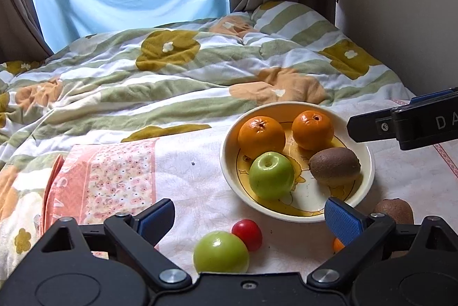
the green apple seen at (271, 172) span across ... 54 mm
